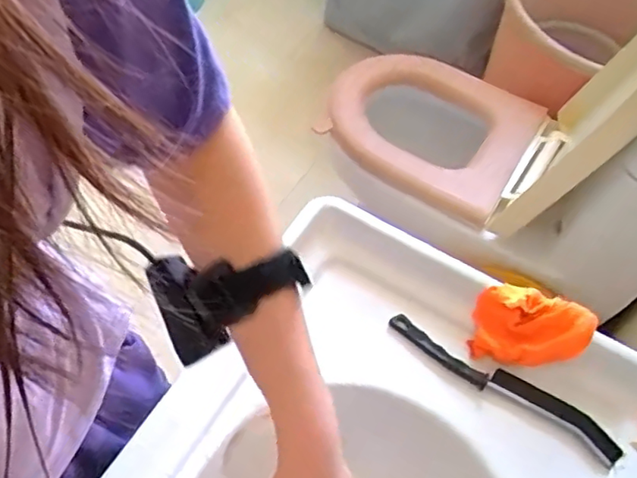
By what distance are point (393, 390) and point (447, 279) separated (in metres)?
0.121

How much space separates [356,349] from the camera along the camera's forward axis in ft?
1.897

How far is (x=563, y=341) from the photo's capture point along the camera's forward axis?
542mm

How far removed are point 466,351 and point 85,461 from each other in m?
0.355

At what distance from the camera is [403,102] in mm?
1318

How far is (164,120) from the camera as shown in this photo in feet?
0.928

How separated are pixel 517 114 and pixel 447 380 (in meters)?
0.860

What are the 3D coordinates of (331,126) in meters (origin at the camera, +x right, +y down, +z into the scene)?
(0.027, -0.224, 1.162)

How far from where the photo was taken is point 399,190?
3.664 ft

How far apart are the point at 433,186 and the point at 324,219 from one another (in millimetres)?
548

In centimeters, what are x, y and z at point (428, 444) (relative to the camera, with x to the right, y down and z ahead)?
(10.0, 18.8, 53.5)

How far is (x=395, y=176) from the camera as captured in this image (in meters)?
1.118

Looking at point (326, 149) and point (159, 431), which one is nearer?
point (159, 431)

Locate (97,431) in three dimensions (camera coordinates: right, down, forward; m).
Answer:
(-0.185, 0.161, 0.486)

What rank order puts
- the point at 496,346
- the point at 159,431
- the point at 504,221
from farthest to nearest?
the point at 504,221 → the point at 496,346 → the point at 159,431

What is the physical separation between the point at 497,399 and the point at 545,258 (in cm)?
57.6

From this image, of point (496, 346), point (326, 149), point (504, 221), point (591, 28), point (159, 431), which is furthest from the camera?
point (591, 28)

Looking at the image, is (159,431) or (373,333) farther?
(373,333)

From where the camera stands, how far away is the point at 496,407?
54.7 centimetres

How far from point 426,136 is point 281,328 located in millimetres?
1076

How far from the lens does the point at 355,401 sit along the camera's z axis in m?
0.555

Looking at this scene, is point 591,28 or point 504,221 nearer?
point 504,221

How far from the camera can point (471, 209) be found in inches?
41.98
